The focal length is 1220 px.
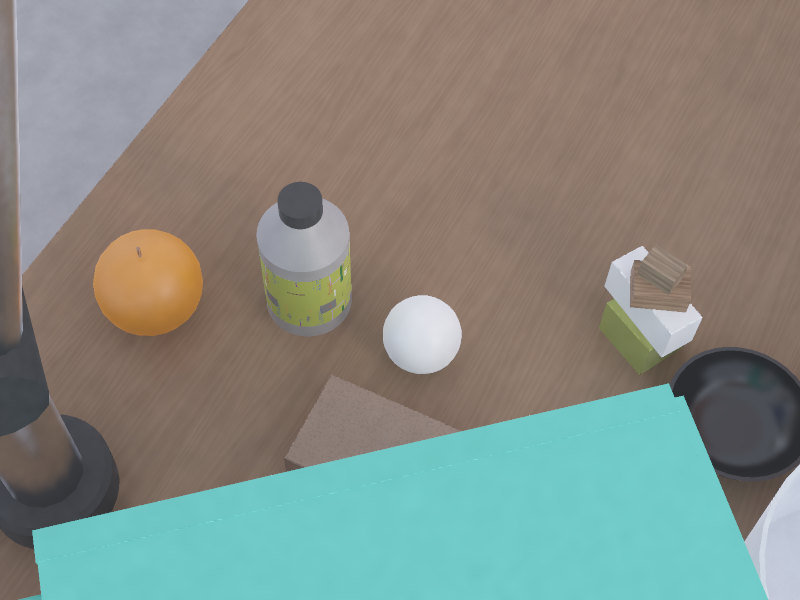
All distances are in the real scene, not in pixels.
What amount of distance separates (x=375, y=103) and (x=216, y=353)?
0.27 m

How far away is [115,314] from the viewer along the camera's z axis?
2.835 feet

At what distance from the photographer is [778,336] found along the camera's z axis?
91.6 centimetres

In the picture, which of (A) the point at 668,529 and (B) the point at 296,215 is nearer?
(A) the point at 668,529

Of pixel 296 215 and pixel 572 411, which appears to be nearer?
pixel 572 411

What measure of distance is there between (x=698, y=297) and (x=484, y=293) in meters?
0.16

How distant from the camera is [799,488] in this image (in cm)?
79.1

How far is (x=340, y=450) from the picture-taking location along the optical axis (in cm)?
83.9

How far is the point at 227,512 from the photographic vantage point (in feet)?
1.32

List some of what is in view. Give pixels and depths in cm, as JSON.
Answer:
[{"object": "ball", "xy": [422, 334], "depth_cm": 85.1}, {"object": "bottle", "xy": [305, 261], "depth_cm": 82.9}]

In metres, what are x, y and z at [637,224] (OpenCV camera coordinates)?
(0.188, -0.060, 0.966)

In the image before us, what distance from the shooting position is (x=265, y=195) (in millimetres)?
975

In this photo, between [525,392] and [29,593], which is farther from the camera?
[525,392]

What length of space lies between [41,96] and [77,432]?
1.26 metres

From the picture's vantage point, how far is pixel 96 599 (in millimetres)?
388

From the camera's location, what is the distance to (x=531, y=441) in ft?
1.37

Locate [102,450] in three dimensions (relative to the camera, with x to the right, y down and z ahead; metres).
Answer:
(-0.201, 0.101, 0.823)

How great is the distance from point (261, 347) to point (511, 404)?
0.19 metres
